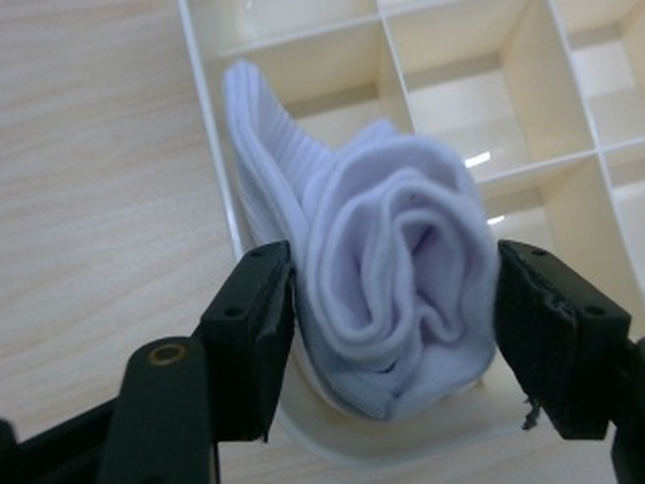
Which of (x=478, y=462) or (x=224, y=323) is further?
(x=478, y=462)

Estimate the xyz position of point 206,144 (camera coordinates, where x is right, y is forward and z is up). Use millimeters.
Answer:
(-51, 199, 44)

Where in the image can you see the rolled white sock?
(396, 273)

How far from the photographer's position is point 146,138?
0.662ft

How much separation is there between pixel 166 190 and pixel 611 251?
18.0 centimetres

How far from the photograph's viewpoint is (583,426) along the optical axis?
2.74 inches

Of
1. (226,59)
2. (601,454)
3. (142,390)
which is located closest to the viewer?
(142,390)

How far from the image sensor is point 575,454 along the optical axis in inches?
6.91

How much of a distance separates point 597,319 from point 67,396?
207 millimetres

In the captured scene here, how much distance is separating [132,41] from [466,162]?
0.16 meters

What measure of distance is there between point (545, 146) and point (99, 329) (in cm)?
20.4

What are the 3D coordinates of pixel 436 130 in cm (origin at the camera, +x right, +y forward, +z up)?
(5.1, 19.2, 5.0)

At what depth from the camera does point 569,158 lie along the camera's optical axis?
0.14 meters

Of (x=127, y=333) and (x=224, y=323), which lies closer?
(x=224, y=323)

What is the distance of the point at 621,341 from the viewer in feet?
0.21

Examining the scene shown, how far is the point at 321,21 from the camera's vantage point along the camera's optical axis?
0.20m

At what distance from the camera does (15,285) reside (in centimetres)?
20.1

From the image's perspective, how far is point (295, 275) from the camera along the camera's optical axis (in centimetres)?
9.8
